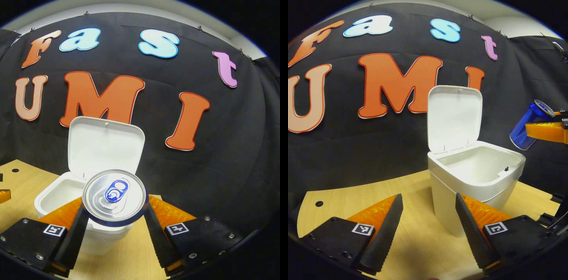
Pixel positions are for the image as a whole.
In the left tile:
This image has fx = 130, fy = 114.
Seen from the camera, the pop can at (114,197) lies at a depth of 11.0 cm.
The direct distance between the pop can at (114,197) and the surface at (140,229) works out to 47.1 cm.
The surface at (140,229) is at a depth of 40.2 cm.
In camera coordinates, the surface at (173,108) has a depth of 49.2 cm.
